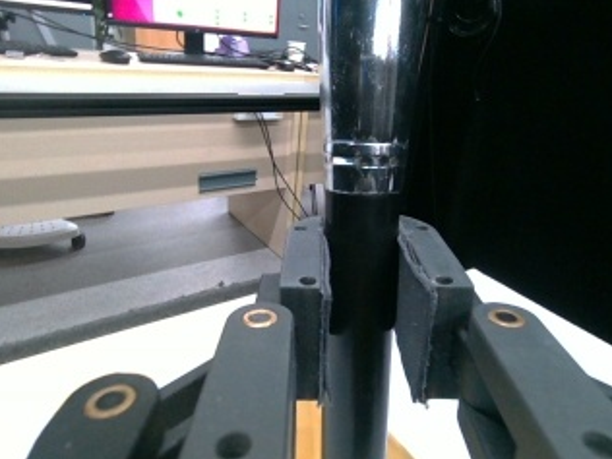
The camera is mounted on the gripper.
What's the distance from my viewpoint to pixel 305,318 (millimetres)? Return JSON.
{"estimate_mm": 79}
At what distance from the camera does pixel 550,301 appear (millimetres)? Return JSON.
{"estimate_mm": 1224}
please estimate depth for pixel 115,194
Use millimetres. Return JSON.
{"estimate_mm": 1282}
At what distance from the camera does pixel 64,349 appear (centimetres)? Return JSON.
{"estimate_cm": 36.3}
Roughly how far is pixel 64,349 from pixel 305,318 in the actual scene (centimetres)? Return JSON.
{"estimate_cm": 36.2}
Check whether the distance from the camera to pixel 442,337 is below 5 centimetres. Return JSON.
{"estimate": false}
